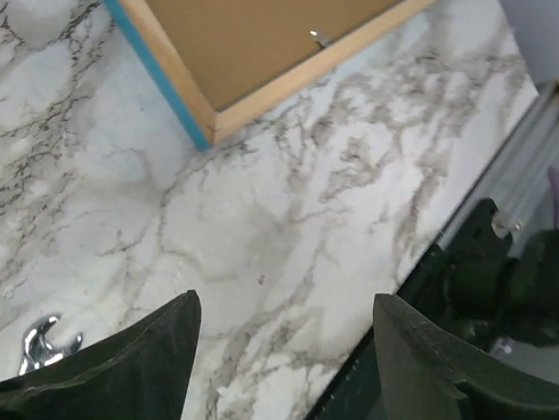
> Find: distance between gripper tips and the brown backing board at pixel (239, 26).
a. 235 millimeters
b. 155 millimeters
a.
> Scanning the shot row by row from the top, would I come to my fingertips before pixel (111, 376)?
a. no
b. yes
b.
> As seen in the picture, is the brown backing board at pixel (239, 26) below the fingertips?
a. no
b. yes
a.
